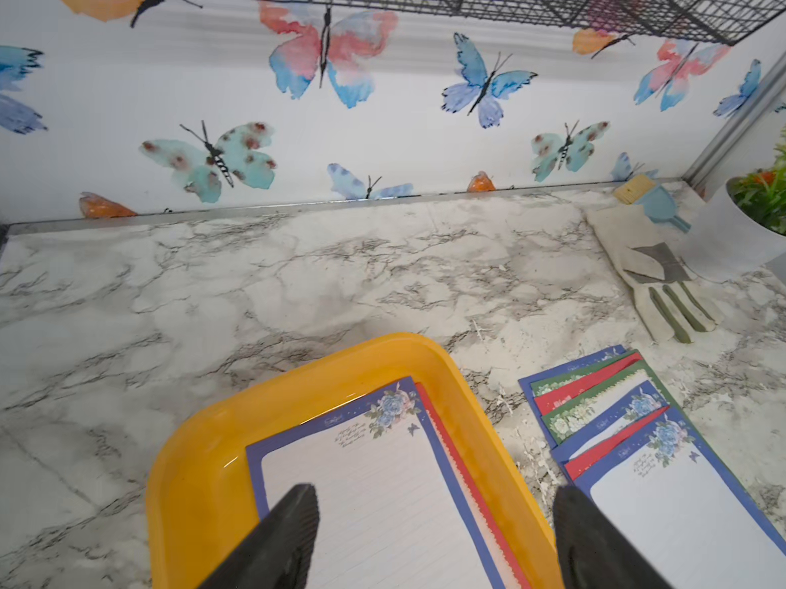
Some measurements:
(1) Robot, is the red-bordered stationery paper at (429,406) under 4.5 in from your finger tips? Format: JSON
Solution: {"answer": false}
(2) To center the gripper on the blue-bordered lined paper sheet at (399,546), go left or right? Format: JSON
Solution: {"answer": "left"}
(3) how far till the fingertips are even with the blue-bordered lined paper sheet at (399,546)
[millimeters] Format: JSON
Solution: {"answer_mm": 112}
